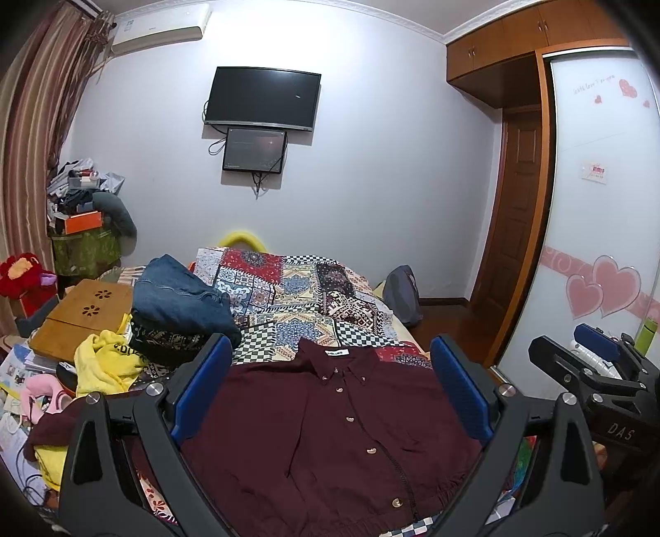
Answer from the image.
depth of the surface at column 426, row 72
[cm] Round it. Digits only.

155

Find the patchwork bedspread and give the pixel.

column 297, row 298

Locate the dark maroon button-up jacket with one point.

column 330, row 434

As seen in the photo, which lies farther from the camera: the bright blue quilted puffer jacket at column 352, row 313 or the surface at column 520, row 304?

Not in view

